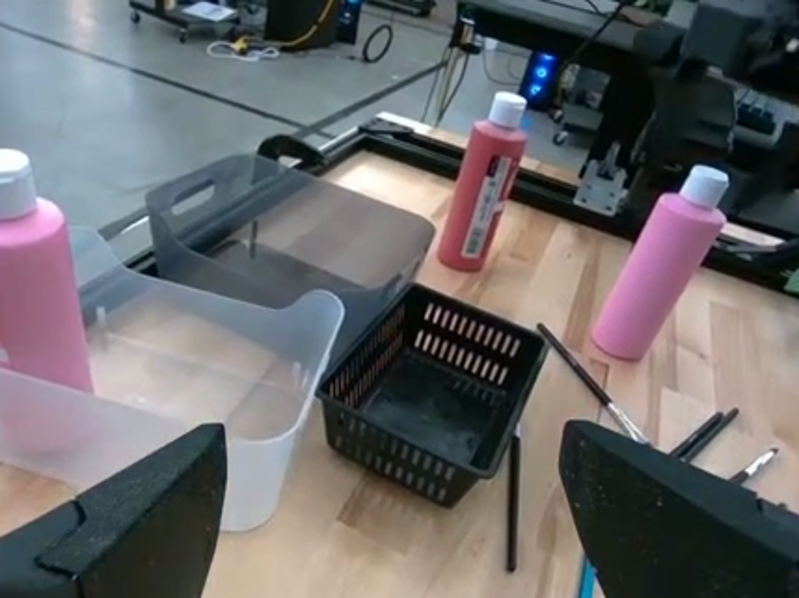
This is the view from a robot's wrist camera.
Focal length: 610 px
To set a cup down right next to the pink bottle at (684,222), which side of the image should it go on, left or right? Right
Does hugging the left side of the frame give less or more clearance from the pink bottle at (684,222) than hugging the right side? More
